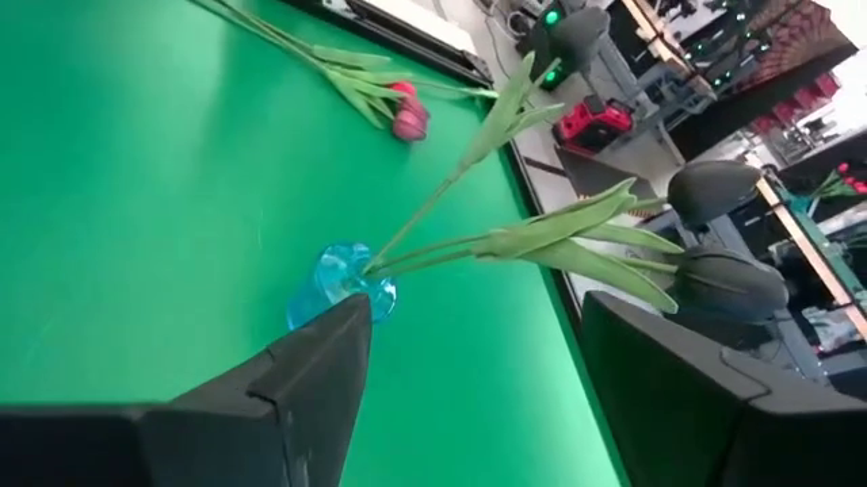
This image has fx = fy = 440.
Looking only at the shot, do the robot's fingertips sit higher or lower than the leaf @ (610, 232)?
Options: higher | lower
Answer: lower
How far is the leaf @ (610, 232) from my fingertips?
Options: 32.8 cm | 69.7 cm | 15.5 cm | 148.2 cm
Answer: 15.5 cm
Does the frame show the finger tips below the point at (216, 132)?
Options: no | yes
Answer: yes
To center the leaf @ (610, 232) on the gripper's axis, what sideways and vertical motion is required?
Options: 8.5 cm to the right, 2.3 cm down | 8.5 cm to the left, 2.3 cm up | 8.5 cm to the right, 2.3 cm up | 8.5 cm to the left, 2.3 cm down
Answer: 8.5 cm to the right, 2.3 cm down
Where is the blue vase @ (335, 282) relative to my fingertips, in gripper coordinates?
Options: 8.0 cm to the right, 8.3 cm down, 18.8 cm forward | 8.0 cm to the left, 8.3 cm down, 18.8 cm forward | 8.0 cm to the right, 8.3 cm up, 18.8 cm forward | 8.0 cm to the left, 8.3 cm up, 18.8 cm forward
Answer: 8.0 cm to the left, 8.3 cm down, 18.8 cm forward
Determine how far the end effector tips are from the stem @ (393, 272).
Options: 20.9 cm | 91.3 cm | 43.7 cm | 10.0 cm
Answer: 20.9 cm
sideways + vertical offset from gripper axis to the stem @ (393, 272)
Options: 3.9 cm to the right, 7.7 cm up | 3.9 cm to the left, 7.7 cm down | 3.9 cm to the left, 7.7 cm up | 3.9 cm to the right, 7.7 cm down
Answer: 3.9 cm to the left, 7.7 cm down
